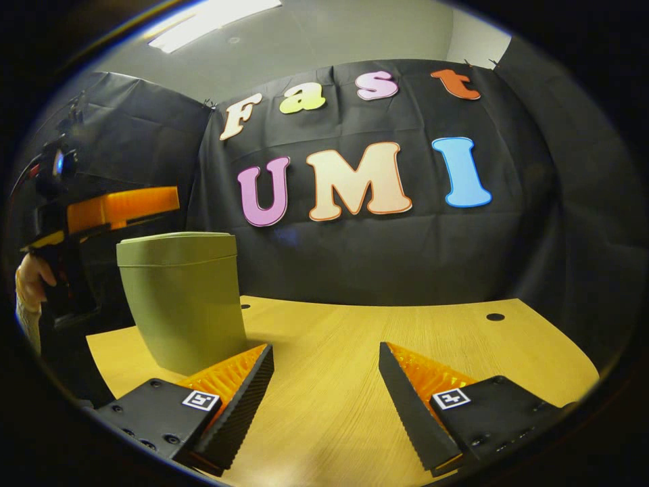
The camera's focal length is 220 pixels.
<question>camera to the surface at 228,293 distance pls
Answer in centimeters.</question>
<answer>37 centimeters</answer>
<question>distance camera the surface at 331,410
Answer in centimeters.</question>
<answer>22 centimeters</answer>
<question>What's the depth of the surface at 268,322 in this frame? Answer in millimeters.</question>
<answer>614 millimeters</answer>
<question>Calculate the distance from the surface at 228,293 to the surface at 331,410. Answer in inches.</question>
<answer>12 inches</answer>
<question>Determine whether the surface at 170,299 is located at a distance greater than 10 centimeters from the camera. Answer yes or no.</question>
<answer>Yes</answer>
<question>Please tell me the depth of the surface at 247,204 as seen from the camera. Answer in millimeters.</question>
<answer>956 millimeters</answer>
